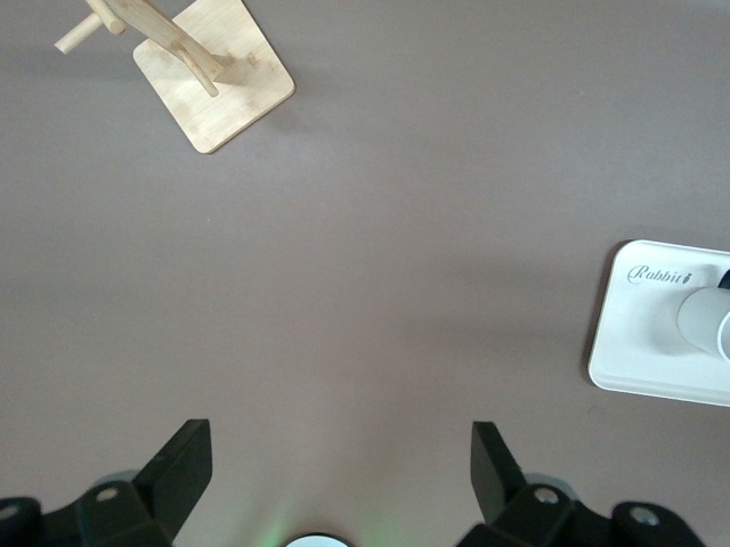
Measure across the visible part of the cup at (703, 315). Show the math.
Actual size ≈ 8.7 cm
Edges: (703, 288), (703, 350)
Size in pixels = 350 - 288 = 62 px
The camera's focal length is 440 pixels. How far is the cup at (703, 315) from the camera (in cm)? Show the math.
Distance from the camera = focal length · actual size / size in pixels = 440 · 8.7 / 62 = 61.7 cm
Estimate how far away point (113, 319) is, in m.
0.653
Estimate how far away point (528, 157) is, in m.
0.595
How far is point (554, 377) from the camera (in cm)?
64.8
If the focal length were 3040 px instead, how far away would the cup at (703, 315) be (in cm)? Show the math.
Distance from the camera = focal length · actual size / size in pixels = 3040 · 8.7 / 62 = 426.6 cm
